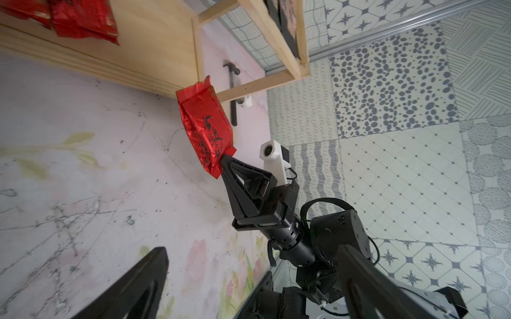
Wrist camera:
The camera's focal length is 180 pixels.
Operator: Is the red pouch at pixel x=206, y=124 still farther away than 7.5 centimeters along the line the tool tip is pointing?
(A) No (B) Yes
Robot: B
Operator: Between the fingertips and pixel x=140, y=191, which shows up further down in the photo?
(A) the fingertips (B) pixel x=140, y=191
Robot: A
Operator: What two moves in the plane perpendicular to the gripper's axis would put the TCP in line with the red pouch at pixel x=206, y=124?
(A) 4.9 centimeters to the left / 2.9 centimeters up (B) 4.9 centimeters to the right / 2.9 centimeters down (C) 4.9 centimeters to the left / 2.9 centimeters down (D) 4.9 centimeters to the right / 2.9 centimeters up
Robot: A
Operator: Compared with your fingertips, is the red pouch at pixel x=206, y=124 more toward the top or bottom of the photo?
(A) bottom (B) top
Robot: B
